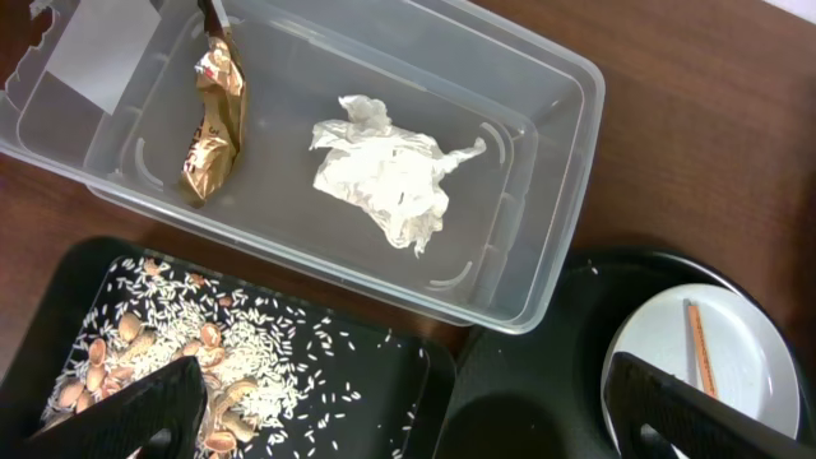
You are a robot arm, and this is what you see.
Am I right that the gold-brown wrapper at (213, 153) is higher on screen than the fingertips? Yes.
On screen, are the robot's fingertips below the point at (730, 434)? No.
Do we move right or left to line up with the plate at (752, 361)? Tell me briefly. Looks like right.
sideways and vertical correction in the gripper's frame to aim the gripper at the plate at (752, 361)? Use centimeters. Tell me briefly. Shift 31.8cm right and 20.3cm down.
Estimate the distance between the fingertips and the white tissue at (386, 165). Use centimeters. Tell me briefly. The fingertips are 21.9cm from the white tissue at (386, 165).
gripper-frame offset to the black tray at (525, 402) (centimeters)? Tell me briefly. 9.8cm right, 20.7cm down and 17.5cm forward.
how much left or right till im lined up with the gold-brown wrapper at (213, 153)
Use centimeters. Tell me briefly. Looks like 13.7cm left.
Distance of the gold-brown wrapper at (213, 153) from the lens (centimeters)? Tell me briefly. 29.0cm, roughly.
